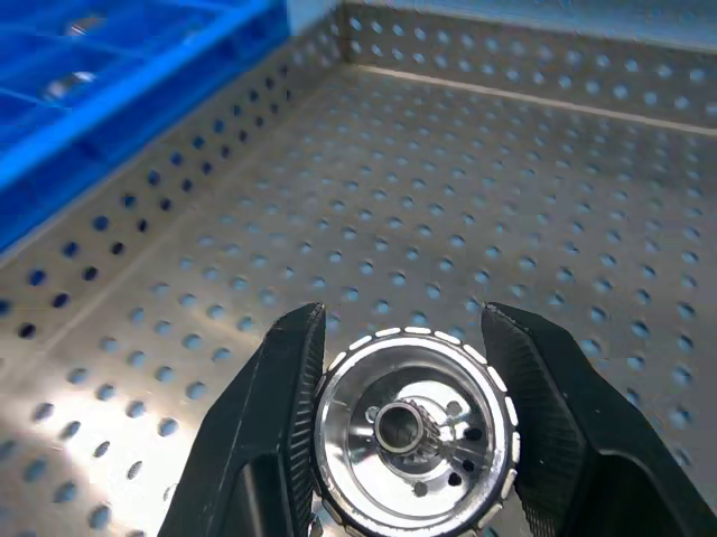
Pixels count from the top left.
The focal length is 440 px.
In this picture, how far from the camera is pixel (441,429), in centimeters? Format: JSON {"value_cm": 7.6}
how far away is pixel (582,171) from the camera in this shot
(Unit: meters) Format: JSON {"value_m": 0.229}
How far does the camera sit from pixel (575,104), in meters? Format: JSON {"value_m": 0.263}
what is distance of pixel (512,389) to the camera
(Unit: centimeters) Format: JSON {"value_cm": 8.2}
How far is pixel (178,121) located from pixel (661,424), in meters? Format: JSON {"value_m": 0.235}
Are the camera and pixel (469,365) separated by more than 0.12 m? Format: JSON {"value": false}
